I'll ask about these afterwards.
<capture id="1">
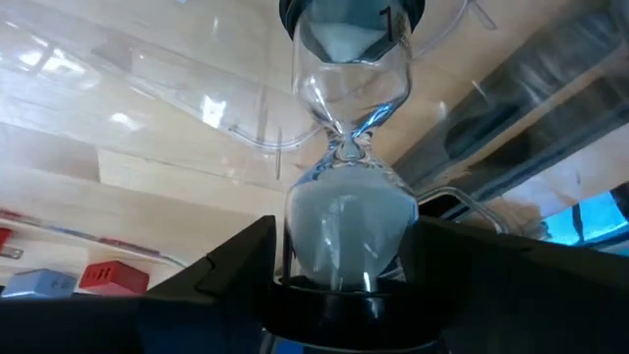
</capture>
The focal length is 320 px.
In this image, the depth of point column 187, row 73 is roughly sixteen centimetres.
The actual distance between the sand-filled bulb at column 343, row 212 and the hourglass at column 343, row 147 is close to two centimetres.
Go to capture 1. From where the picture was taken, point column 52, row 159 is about twenty-two centimetres away.
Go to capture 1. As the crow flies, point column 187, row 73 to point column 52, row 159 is thirteen centimetres.
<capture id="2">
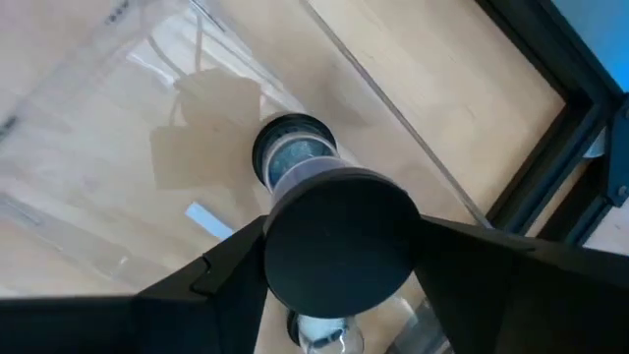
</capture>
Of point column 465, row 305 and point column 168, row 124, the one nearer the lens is point column 465, row 305.
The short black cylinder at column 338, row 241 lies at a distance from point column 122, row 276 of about fifteen centimetres.
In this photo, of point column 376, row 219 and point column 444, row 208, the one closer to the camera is point column 376, row 219.
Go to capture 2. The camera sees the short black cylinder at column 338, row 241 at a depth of nine centimetres.
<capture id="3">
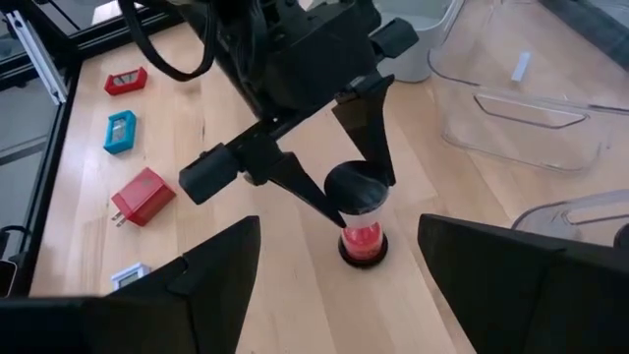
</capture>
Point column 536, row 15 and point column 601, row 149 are twenty-one centimetres apart.
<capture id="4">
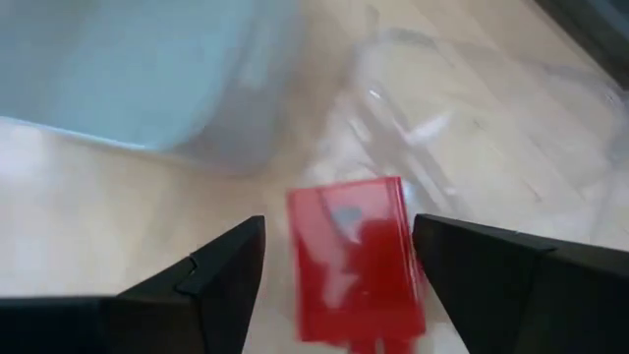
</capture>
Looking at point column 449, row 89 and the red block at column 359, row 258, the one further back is point column 449, row 89.
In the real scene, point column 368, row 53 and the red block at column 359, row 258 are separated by thirteen centimetres, point to point.
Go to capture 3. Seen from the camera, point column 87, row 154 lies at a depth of forty-six centimetres.
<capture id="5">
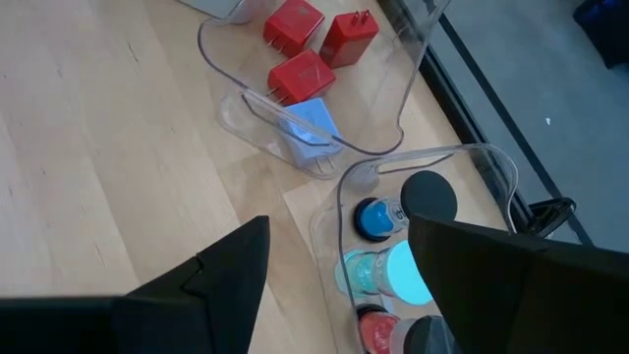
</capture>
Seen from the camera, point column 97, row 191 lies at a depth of twenty-seven centimetres.
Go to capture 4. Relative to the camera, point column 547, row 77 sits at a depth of seventeen centimetres.
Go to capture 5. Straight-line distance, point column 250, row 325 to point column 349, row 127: thirty centimetres.
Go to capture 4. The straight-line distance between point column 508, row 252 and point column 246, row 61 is eleven centimetres.
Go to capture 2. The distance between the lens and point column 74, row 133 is sixteen centimetres.
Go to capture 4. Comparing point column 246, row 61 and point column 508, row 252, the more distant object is point column 246, row 61.
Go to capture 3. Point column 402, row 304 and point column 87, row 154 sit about forty-seven centimetres from each other.
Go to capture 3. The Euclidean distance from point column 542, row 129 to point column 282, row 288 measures twenty-six centimetres.
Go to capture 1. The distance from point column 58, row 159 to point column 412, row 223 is twenty-four centimetres.
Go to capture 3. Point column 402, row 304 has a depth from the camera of twenty-eight centimetres.
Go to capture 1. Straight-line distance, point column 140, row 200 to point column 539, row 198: thirty-two centimetres.
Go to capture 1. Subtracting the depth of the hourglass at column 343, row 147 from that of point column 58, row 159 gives thirteen centimetres.
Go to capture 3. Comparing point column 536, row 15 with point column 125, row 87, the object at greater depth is point column 125, row 87.
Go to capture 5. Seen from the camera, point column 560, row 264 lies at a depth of five centimetres.
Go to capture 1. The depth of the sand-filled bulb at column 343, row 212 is eight centimetres.
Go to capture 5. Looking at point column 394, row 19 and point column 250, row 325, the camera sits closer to point column 250, row 325.
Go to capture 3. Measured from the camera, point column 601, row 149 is thirty centimetres away.
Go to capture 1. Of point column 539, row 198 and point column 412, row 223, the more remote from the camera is point column 539, row 198.
